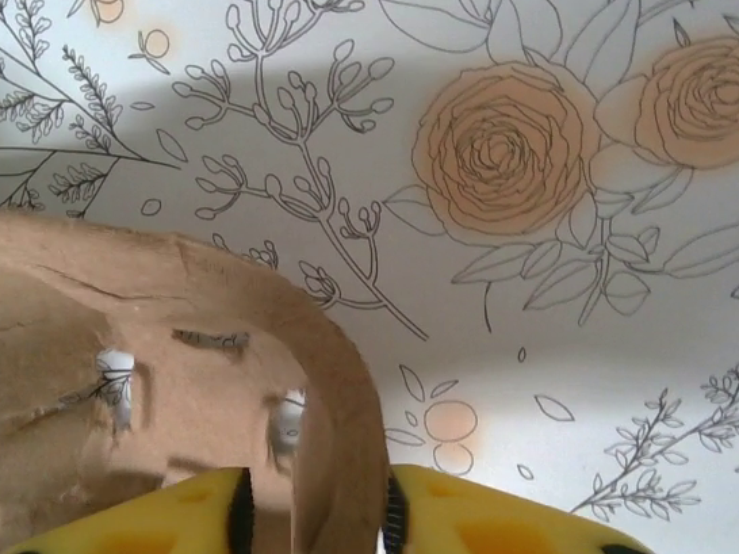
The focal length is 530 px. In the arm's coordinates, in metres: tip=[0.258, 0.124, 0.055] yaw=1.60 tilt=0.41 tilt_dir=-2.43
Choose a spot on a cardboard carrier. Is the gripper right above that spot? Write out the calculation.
Cardboard carrier: at (50, 356)
Going straight down, the gripper lands at: (317, 489)
Error right in the image ≈ -0.071 m
Error up in the image ≈ 0.016 m
Image right, in the arm's axes = (cos(yaw), sin(yaw)) = (cos(1.60), sin(1.60)) = (-0.029, 1.000)
Image up, in the arm's axes = (-sin(yaw), cos(yaw)) = (-1.000, -0.029)
Move = error right × image right + error up × image up = -0.071 × (-0.029, 1.000) + 0.016 × (-1.000, -0.029) = (-0.014, -0.071) m
Target = tip + move = (0.258, 0.124) + (-0.014, -0.071) = (0.244, 0.053) m
Distance to move = √((-0.014)² + (-0.071)²) = 0.072 m
Lined up (within 0.02 m)? 0.072 ≥ 0.02, so no
